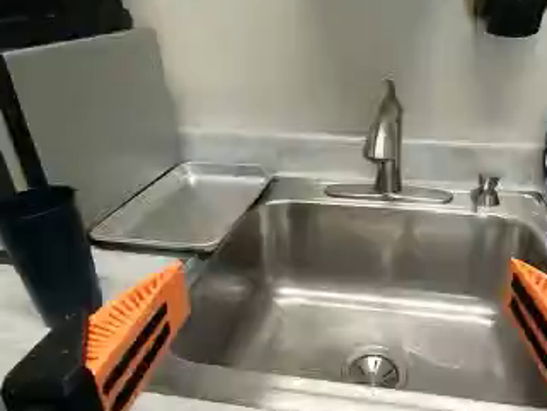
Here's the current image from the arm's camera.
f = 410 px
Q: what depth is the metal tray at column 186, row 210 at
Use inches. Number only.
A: 33.1
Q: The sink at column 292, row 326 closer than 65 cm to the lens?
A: No
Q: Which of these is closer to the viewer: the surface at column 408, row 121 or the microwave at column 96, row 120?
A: microwave at column 96, row 120
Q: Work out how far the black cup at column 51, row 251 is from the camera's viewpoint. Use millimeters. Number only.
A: 528
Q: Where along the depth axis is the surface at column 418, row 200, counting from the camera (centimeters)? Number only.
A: 78.9
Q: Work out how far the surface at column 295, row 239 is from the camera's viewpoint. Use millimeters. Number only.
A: 867
